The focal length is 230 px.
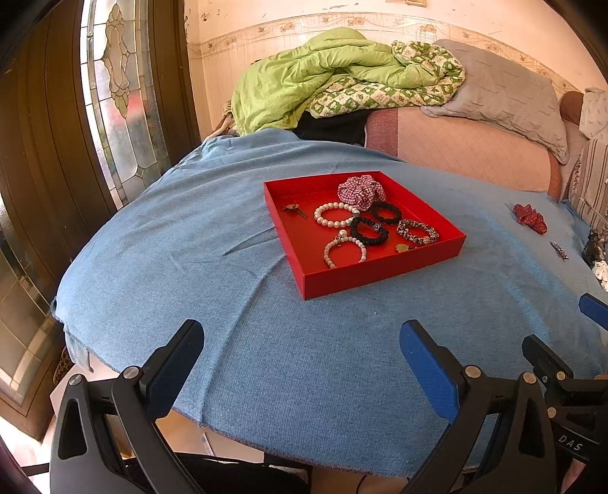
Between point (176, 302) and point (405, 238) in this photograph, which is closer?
point (176, 302)

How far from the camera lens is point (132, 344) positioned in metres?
0.19

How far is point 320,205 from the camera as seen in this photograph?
0.38 meters

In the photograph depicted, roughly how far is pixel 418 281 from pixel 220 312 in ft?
0.73

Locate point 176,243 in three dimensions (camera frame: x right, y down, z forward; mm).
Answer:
(-187, -15, 312)

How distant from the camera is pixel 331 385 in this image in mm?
168

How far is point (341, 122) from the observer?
0.67 metres

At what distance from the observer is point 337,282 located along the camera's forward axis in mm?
233

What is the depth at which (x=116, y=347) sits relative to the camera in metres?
0.19

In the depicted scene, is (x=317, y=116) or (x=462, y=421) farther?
(x=317, y=116)

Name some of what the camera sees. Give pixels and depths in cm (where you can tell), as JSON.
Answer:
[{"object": "leopard scrunchie", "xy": [417, 230], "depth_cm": 32.6}, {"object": "plaid scrunchie", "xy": [360, 191], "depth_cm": 35.0}, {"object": "red tray", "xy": [374, 276], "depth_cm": 24.4}, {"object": "glass door", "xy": [114, 95]}]

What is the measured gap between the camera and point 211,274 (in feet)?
0.87

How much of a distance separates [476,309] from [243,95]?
35.58 inches

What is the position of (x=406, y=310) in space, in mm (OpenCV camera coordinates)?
(107, 58, 219)

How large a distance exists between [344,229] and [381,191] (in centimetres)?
12.0

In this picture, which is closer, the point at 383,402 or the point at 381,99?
the point at 383,402

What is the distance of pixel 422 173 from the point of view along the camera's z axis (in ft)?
1.75

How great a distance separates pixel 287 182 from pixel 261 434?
0.37 meters
